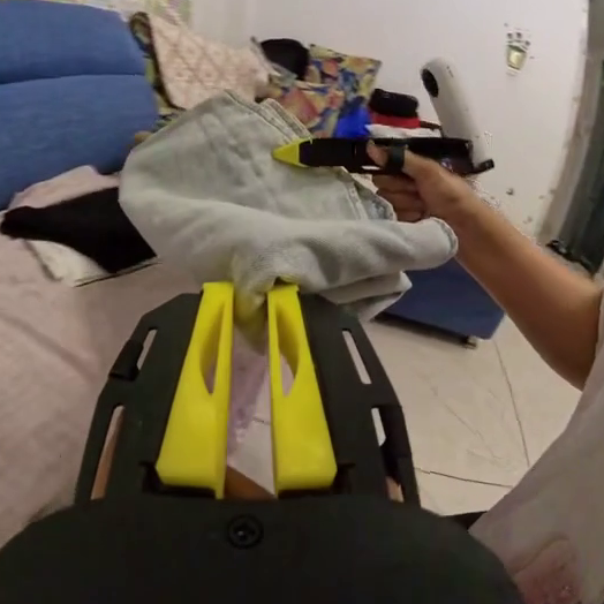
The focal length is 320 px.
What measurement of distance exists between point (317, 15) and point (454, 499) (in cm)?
414.1

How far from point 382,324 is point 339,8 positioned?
3.19 metres

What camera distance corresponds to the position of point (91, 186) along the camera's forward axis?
3.244 feet

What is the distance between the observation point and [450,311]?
1.96 m

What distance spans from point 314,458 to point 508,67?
398.4 cm

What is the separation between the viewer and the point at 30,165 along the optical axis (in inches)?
32.23

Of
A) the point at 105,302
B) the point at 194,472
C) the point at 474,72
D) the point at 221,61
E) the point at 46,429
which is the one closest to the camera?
the point at 194,472

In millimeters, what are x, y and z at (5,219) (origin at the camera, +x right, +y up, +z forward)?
(-918, 252, 713)

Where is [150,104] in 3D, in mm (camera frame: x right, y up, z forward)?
(-788, 1070, 1416)

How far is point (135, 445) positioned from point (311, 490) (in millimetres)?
41

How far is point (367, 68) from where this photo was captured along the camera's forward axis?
2.69 m

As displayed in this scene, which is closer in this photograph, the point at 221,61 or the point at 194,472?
the point at 194,472

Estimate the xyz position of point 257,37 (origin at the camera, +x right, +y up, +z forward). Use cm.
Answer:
(-39.5, 297.5, 289.5)

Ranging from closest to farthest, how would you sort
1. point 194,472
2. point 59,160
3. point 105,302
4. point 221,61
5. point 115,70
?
point 194,472, point 105,302, point 59,160, point 115,70, point 221,61

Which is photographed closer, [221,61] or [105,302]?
[105,302]

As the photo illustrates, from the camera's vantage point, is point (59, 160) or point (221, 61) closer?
point (59, 160)

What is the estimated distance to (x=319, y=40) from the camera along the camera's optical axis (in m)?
2.81

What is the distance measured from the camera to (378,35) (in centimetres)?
262.7

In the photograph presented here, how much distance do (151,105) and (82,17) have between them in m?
0.62

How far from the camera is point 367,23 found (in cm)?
258.0

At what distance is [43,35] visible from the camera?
2.418 feet

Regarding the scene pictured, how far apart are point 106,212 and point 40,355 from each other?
18.70 inches

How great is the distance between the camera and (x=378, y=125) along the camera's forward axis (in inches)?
105.51
